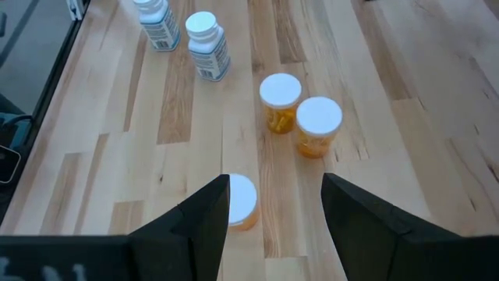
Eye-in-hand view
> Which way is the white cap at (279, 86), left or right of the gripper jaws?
Right.
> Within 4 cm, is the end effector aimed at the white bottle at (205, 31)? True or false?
False.
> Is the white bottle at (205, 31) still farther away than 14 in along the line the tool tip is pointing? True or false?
False.
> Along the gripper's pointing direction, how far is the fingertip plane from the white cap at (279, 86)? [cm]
18.6 cm.
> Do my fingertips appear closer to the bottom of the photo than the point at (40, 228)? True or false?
False.
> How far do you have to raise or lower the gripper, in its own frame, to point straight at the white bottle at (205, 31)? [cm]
Up 7.4 cm.
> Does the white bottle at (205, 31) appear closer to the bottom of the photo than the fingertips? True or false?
False.
